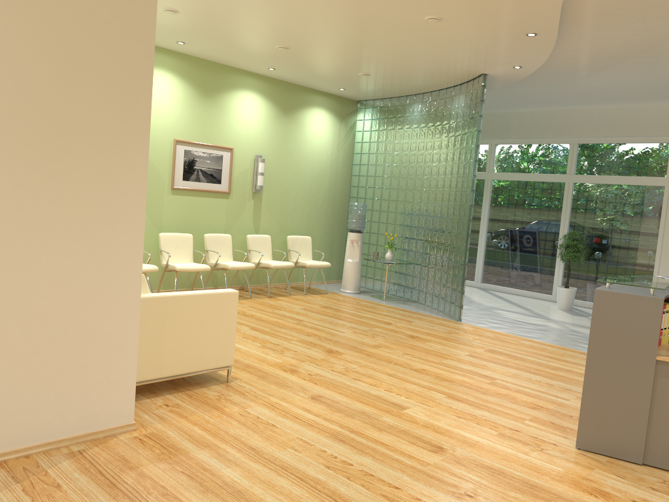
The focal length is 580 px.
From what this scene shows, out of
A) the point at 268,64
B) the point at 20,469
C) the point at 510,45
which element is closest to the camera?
the point at 20,469

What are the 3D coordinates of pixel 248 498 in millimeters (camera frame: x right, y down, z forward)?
(-427, 1229, 2880)

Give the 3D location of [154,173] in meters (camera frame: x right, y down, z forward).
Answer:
(-2.45, -1.05, 7.88)

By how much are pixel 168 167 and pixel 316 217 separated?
117 inches

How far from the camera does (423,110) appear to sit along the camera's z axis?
30.6ft

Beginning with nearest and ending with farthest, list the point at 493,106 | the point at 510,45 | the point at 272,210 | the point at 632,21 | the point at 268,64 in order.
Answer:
1. the point at 632,21
2. the point at 510,45
3. the point at 268,64
4. the point at 272,210
5. the point at 493,106

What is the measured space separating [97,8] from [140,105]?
0.54m

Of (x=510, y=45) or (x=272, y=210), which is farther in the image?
(x=272, y=210)

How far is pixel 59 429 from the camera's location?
3.25 meters

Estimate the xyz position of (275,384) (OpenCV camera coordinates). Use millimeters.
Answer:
(-475, 1074, 4655)

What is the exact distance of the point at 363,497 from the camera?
298 cm

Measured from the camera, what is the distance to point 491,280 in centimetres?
1162

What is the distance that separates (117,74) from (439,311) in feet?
20.9

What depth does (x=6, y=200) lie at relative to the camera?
2.92 meters

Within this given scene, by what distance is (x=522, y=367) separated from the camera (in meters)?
5.83

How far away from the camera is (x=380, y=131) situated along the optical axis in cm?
1013

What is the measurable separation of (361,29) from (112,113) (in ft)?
12.1

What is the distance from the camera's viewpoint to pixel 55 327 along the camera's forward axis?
3165 mm

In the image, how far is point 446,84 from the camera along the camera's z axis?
8550 millimetres

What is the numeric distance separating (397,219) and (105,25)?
7052 millimetres

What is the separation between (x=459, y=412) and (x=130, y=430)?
7.72 feet

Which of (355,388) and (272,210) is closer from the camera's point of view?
(355,388)

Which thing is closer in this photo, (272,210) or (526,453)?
(526,453)
